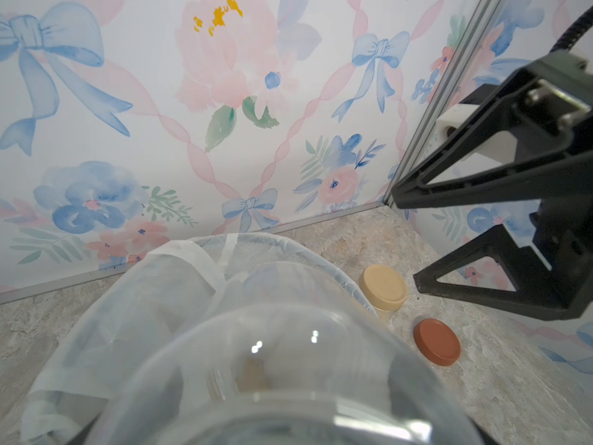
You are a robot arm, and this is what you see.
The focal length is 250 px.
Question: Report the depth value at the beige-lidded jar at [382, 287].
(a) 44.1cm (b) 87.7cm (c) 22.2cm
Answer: (a) 44.1cm

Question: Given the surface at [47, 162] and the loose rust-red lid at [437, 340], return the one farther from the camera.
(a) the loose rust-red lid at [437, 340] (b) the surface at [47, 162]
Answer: (a) the loose rust-red lid at [437, 340]

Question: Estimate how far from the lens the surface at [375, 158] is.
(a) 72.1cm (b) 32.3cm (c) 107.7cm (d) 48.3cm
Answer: (a) 72.1cm

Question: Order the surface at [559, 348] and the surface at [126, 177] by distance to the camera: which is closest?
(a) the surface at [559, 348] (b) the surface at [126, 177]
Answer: (b) the surface at [126, 177]

